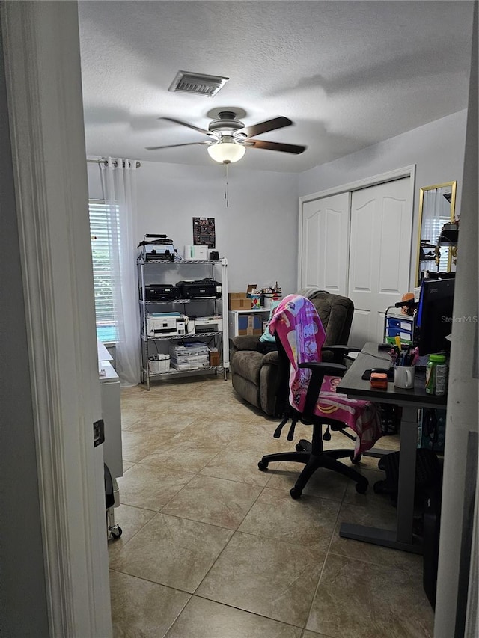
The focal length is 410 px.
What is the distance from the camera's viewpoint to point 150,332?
4605 millimetres

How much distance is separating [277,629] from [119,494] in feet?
4.04

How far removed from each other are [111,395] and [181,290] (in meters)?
2.74

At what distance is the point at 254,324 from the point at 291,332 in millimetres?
2700

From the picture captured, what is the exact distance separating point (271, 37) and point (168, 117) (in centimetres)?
117

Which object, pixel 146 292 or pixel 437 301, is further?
pixel 146 292

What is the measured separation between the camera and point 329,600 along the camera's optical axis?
1675mm

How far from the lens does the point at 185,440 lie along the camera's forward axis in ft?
10.8

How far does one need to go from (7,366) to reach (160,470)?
6.69 feet

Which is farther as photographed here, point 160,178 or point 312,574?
point 160,178

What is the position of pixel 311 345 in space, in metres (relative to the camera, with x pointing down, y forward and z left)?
(0.17, 2.57, -0.45)

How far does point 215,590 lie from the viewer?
174 centimetres

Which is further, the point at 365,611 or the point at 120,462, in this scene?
the point at 120,462

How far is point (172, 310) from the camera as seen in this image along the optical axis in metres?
5.05

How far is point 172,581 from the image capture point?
5.85ft

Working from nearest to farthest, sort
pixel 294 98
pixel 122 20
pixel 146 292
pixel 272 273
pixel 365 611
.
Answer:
1. pixel 365 611
2. pixel 122 20
3. pixel 294 98
4. pixel 146 292
5. pixel 272 273

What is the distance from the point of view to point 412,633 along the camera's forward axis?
60.0 inches

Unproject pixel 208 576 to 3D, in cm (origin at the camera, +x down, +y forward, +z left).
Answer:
(113, 182, 14)

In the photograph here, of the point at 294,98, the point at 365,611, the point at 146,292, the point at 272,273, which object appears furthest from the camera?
the point at 272,273

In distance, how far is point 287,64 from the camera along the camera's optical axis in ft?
8.11

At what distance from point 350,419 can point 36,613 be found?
1.70 metres

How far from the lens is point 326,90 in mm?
2857

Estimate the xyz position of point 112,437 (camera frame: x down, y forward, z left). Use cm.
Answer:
(61, 213, 66)
